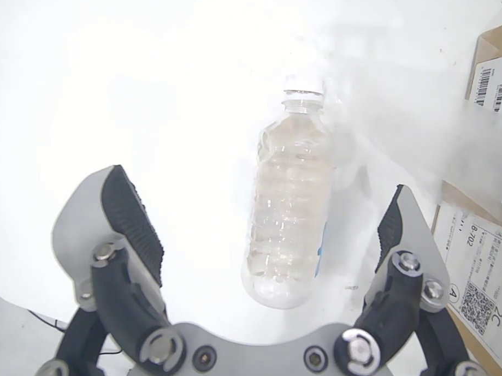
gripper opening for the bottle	5.6 cm.
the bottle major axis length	17.6 cm.
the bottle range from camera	18.0 cm.
